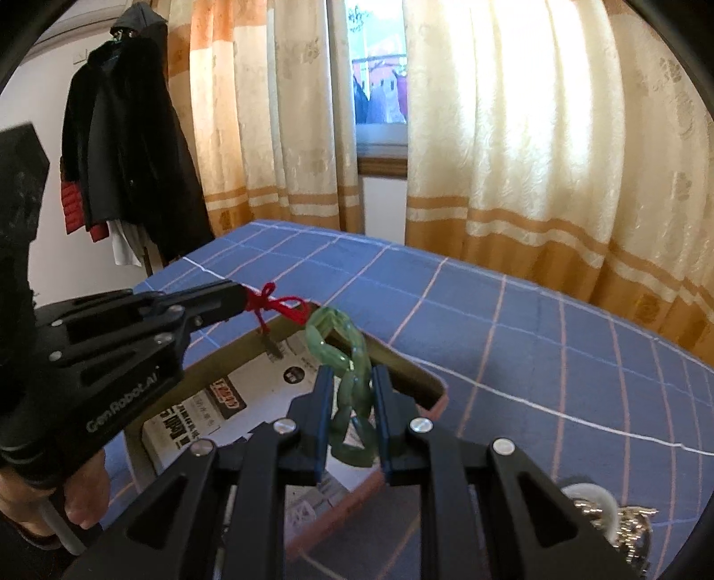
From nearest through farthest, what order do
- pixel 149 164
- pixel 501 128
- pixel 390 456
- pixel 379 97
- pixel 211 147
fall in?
pixel 390 456
pixel 501 128
pixel 149 164
pixel 211 147
pixel 379 97

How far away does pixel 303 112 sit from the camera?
0.601 metres

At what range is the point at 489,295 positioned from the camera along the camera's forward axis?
1.006ft

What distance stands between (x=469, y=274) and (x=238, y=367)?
0.989 feet

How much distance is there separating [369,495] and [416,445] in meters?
0.112

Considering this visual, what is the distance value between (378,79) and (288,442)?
157.5 centimetres

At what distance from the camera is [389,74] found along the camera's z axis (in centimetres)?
100.8

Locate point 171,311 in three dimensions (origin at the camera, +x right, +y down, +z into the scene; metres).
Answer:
(-0.077, 0.003, 0.101)

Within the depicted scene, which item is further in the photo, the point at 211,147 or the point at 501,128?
the point at 211,147

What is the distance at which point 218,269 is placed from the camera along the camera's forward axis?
15.92 inches

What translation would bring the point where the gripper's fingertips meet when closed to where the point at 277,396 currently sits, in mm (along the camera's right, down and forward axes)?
(-60, 40, 85)

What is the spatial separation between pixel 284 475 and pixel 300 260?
1.172 ft

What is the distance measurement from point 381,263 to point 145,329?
12.76 inches

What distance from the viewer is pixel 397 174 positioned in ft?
2.420

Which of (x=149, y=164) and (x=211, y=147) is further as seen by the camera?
(x=211, y=147)

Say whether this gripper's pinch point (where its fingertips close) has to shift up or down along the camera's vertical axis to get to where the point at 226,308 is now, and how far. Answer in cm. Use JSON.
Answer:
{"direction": "up", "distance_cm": 3.5}

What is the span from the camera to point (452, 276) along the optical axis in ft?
1.118

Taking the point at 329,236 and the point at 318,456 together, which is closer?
the point at 318,456

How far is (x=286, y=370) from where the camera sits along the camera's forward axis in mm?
235

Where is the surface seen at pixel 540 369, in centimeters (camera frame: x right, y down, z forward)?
(18.7, 6.3, 21.3)

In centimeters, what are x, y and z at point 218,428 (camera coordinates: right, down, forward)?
(-10.4, 9.9, 18.5)

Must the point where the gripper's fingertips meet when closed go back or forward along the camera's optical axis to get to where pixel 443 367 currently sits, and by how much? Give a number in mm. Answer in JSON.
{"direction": "forward", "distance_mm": 100}

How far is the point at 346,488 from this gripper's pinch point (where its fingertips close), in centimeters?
8.6

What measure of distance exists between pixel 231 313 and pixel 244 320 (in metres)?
0.166

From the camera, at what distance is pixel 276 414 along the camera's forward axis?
20.1 centimetres

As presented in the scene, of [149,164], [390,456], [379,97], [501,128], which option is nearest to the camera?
[390,456]

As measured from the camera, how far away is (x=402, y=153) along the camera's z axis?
71.9cm
